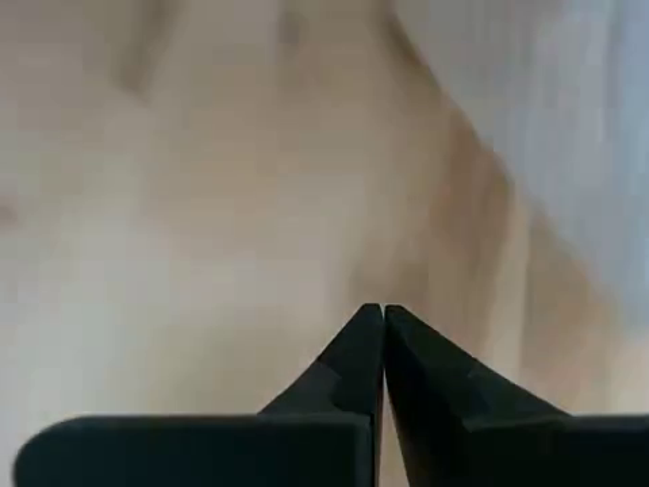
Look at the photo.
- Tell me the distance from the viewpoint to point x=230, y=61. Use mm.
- I'd say 204 millimetres.
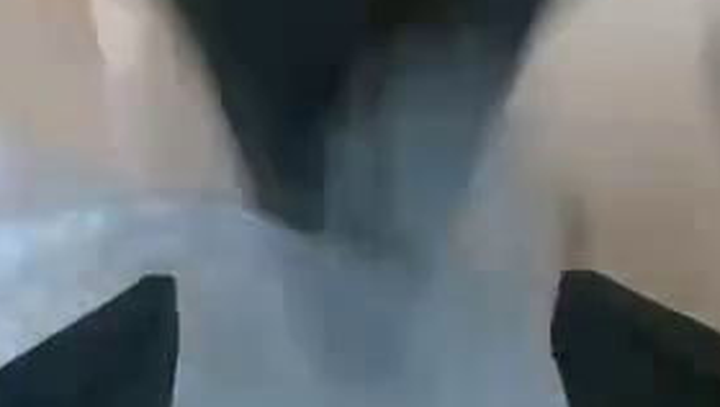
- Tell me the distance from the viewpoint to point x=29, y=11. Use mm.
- I'd say 232 millimetres.
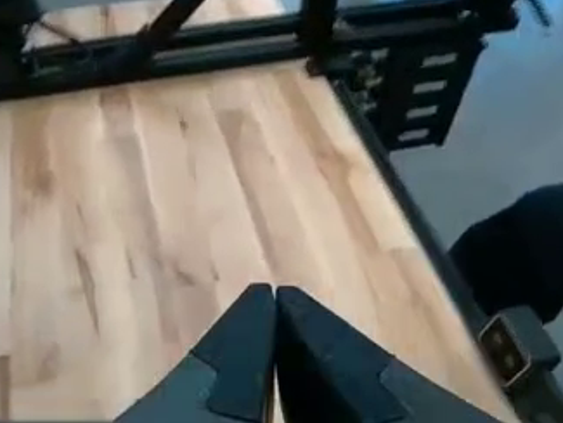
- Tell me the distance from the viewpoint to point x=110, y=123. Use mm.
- I'd say 619 millimetres.
